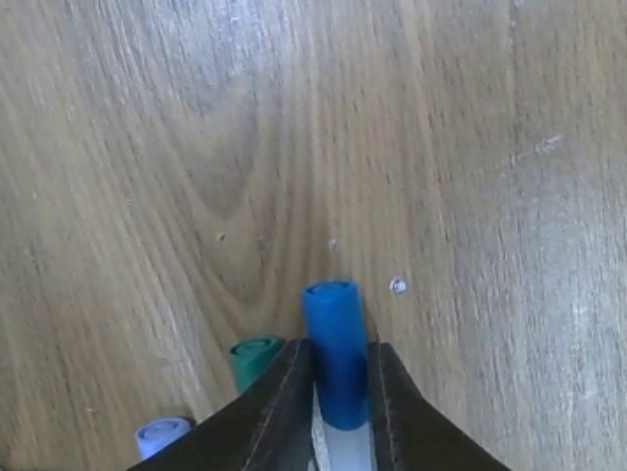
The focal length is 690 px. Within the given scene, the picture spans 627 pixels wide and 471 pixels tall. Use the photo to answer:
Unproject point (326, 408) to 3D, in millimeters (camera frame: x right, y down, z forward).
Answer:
(3, 38, 149)

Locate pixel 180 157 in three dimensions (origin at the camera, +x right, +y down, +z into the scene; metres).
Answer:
(-0.028, -0.016, 0.148)

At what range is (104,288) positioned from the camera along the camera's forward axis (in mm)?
155

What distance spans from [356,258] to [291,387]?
0.142 ft

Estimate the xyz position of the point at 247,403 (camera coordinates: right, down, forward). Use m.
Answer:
(-0.010, 0.026, 0.106)

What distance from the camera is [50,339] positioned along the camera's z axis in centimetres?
15.9

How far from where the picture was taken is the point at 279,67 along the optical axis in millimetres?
143

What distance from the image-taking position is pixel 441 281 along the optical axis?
151 mm

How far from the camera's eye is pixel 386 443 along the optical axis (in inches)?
3.45

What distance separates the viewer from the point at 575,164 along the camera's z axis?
0.144 m

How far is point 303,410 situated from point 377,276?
3.7 cm

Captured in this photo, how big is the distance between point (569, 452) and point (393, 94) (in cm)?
9.3

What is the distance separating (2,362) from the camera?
0.526 ft

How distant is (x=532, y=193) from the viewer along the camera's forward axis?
0.145 metres

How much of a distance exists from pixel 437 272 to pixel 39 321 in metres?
0.089

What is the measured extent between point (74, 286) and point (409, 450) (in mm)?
97

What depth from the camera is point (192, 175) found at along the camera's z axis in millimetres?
149

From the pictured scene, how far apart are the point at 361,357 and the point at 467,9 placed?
7.5 centimetres
